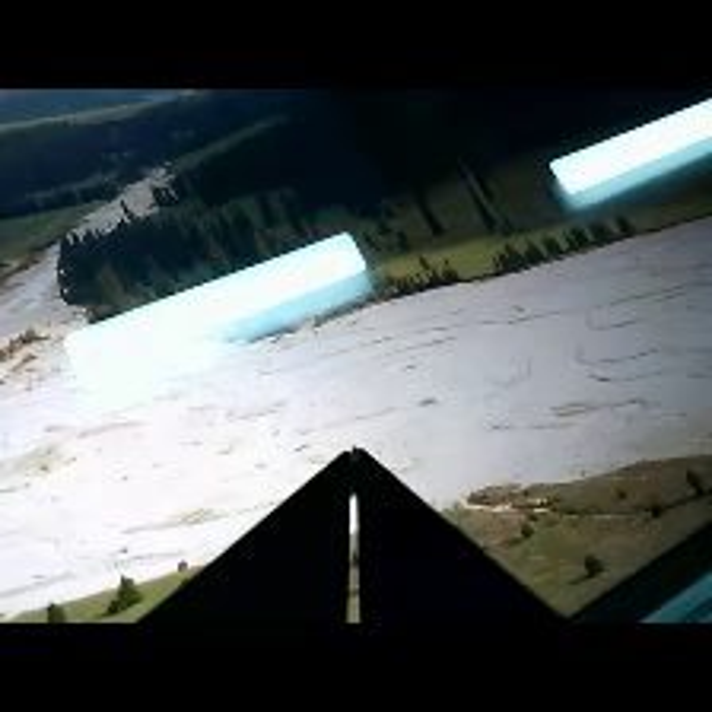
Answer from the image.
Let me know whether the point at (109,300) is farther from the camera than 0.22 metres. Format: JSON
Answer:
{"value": true}
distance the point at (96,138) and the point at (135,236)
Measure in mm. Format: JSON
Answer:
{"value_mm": 81}
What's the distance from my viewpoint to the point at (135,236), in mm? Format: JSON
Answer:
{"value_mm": 552}
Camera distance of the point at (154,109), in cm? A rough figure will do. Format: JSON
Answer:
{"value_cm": 57}
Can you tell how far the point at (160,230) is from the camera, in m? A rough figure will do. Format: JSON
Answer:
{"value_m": 0.56}
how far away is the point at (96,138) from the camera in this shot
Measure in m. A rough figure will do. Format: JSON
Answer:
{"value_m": 0.56}
